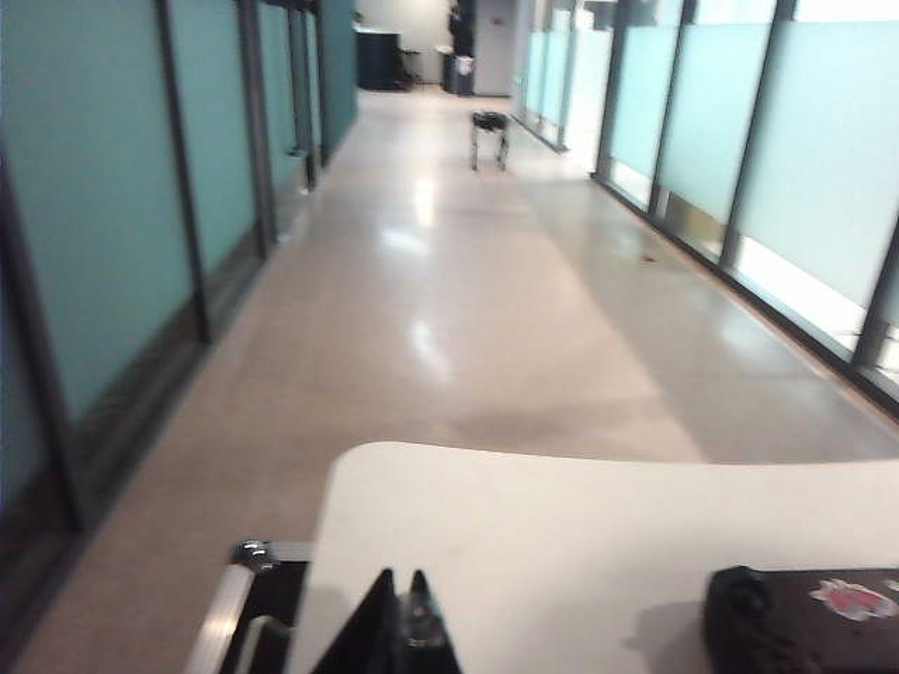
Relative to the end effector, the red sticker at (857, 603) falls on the right.
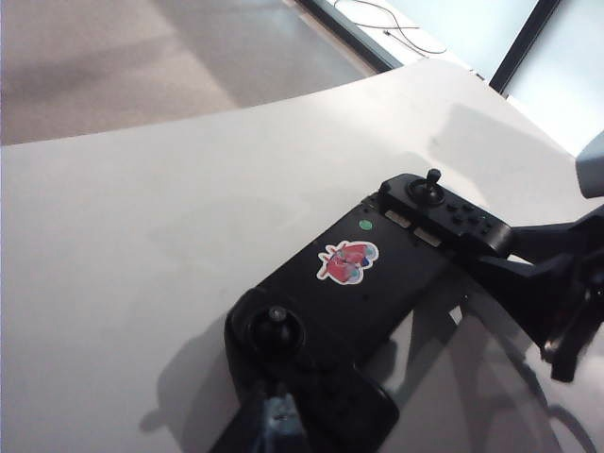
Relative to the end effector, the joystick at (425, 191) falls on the right.
